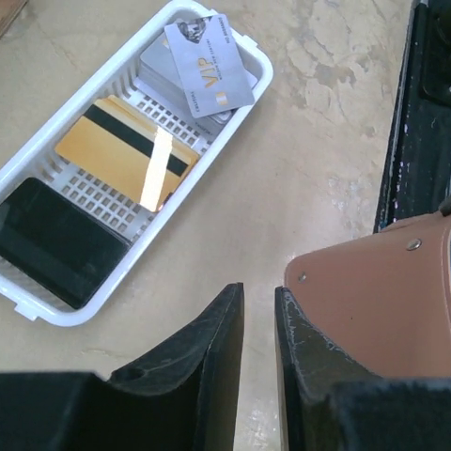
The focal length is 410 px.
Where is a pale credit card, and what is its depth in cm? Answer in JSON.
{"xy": [208, 61], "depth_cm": 33.7}
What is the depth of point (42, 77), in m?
0.329
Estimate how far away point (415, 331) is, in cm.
15.8
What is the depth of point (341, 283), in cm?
19.8
